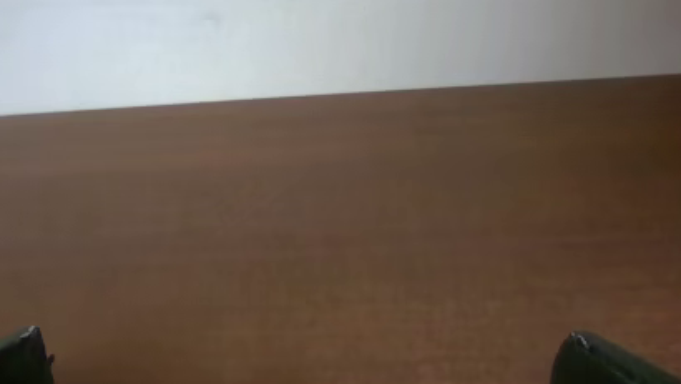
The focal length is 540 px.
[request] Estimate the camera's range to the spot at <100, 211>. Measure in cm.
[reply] 43.4 cm
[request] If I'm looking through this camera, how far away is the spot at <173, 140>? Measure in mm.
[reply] 536 mm
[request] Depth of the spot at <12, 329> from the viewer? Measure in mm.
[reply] 328 mm
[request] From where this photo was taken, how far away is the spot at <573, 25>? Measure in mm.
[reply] 609 mm
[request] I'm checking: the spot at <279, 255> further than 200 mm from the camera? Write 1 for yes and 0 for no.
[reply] 1
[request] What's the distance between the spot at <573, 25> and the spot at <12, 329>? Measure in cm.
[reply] 60.8 cm
